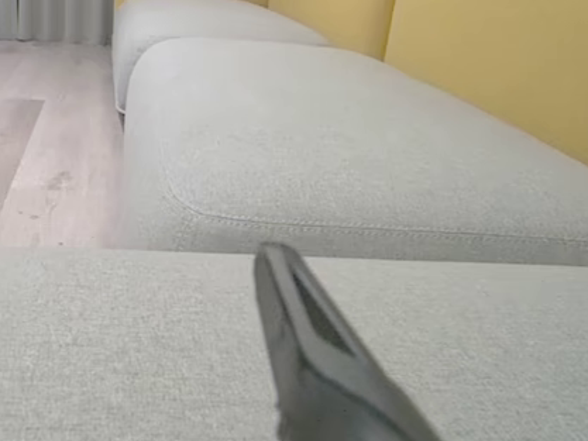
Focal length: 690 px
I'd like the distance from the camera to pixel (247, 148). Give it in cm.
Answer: 76.5 cm.
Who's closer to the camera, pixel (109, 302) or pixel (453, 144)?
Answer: Pixel (109, 302).
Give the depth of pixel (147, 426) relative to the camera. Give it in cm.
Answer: 27.7 cm.
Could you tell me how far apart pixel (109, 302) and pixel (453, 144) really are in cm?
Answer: 57.0 cm.
